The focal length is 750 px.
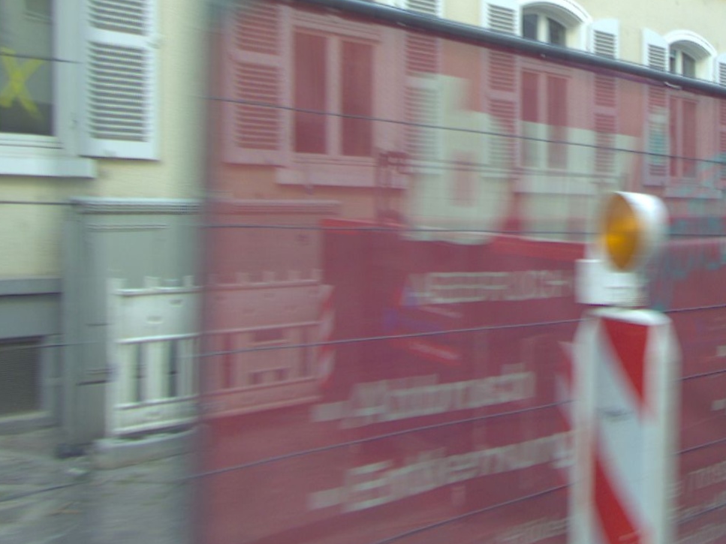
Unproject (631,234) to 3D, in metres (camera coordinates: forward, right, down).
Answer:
(2.30, 0.86, -0.11)

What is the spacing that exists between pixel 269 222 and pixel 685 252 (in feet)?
5.18

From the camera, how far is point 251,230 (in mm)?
1537

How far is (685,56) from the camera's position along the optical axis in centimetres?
1064

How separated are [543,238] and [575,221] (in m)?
0.11

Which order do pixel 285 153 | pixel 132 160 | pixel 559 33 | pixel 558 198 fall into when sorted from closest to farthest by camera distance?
pixel 132 160 < pixel 285 153 < pixel 559 33 < pixel 558 198

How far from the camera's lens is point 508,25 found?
1.79 metres

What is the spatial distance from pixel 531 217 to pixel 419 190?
45cm

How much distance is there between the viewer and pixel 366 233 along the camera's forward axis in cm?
179

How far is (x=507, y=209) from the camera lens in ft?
6.38

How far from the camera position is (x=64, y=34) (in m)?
5.87

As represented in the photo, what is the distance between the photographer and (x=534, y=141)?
1965mm

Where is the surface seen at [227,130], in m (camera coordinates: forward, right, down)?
(1.66, -0.29, -0.30)

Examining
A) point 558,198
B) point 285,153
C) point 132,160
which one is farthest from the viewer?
point 558,198

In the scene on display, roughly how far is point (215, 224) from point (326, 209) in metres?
0.24

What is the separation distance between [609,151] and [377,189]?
81 centimetres

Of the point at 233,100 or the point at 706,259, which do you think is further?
the point at 706,259

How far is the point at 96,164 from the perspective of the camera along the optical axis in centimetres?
151

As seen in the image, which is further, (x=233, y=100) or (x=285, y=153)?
(x=285, y=153)

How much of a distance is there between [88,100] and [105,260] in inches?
11.7

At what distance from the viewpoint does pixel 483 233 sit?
6.25 feet

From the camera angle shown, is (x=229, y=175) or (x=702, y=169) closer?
(x=229, y=175)

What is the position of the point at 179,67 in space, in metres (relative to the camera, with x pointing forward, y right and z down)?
(6.14, -1.46, -1.59)
